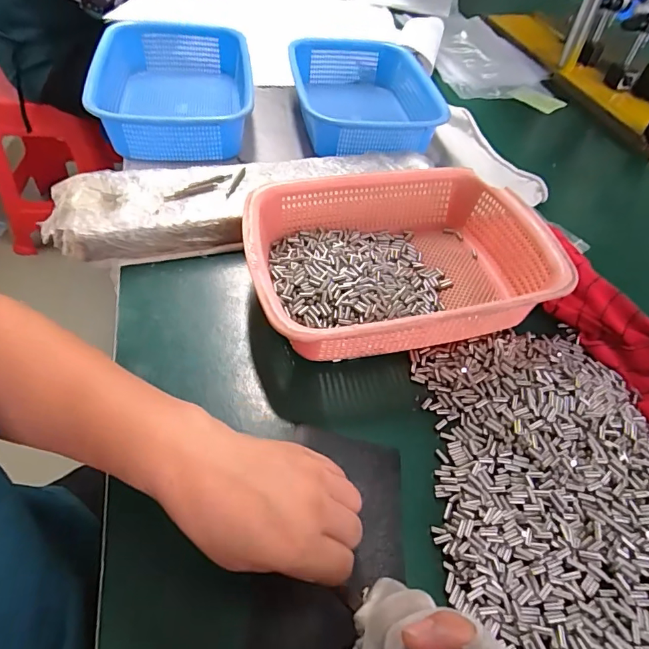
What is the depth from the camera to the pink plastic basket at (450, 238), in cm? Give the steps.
Edges: (251, 283), (559, 242)
Physical span across the view: about 31.9 cm
Span in the image = sqrt((559 - 251)^2 + (283 - 242)^2) = 311 px
Focal length: about 450 px
Distance from the camera = focal length * physical span / span in the image = 450 * 31.9 / 311 = 46.2 cm
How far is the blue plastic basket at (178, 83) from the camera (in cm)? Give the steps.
Edges: (82, 95), (254, 95)
Physical span across the view: about 25.1 cm
Span in the image = 254 - 82 = 172 px
Distance from the camera = focal length * physical span / span in the image = 450 * 25.1 / 172 = 65.7 cm
